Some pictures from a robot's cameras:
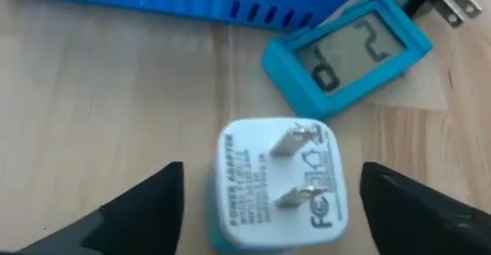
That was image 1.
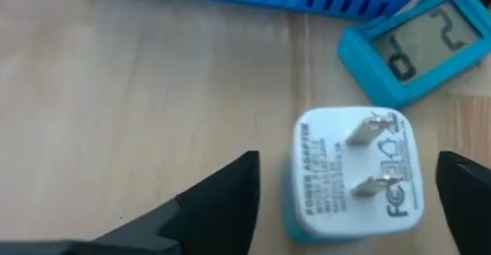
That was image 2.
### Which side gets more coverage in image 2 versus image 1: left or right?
left

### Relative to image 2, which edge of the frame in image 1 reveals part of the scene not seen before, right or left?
right

